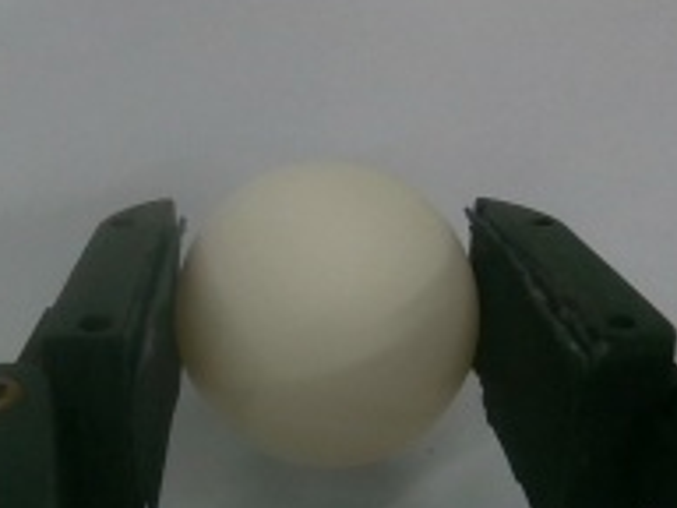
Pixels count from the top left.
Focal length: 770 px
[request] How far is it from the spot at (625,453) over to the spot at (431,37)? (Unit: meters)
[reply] 0.117
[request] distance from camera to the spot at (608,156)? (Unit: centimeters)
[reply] 16.8
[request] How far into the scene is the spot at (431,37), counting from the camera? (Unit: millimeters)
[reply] 172
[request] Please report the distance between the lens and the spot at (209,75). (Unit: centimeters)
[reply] 15.6
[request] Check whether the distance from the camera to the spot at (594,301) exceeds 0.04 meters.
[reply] Yes
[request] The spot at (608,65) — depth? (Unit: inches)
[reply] 7.0
